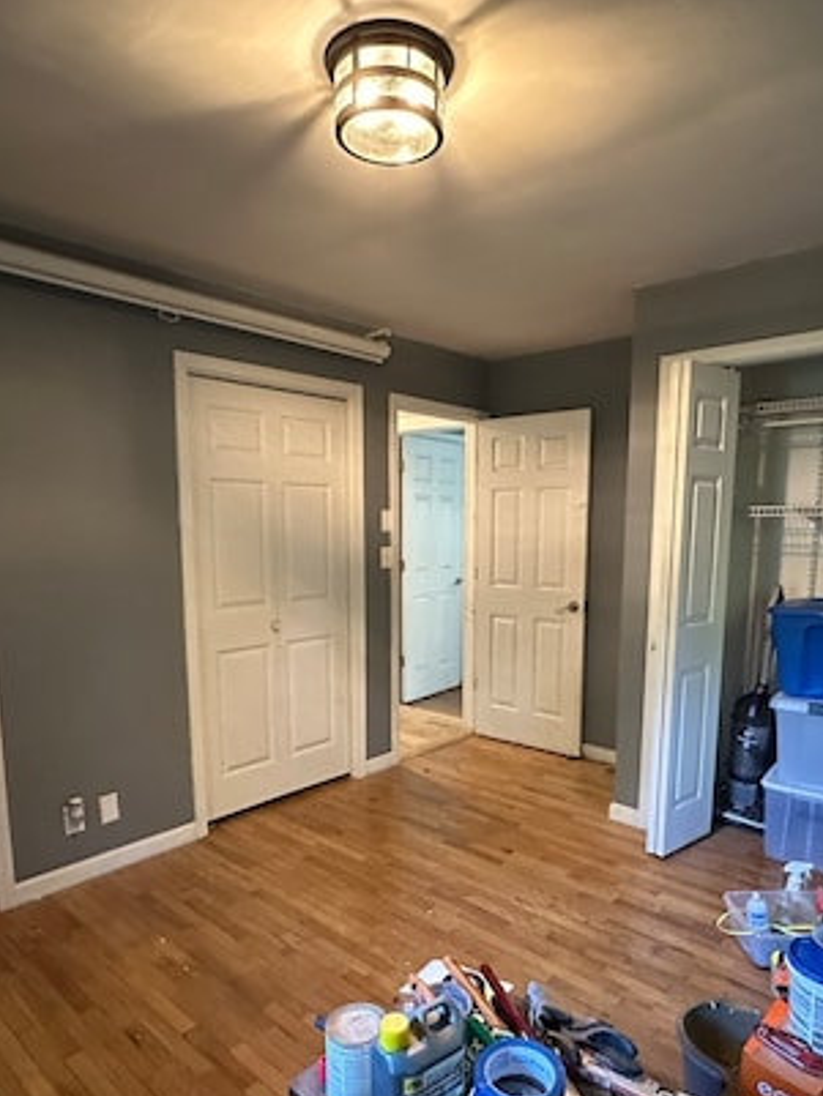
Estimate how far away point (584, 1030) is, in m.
1.124
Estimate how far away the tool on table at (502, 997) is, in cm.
110.1
